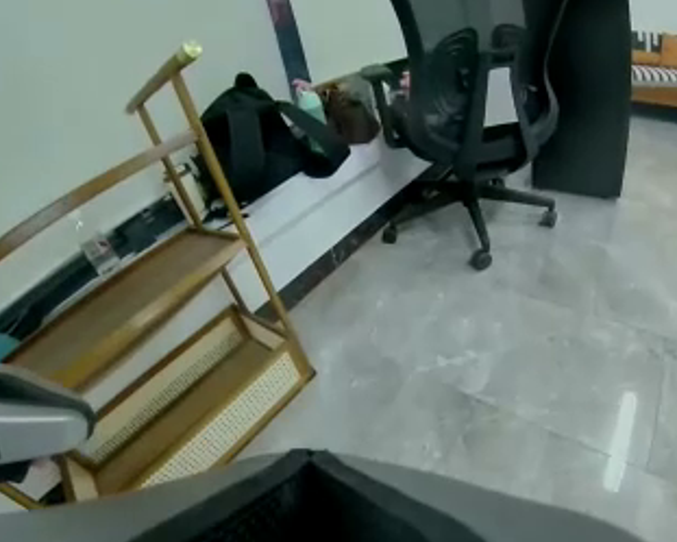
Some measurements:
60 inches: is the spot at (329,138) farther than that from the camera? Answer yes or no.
No.
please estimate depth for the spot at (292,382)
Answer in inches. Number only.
31.5
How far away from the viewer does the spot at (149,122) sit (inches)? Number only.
26.8
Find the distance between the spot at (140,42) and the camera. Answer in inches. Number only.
30.8
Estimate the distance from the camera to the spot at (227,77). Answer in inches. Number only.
40.5
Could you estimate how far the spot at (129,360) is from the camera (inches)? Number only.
29.9
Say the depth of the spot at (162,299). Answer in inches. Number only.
20.6
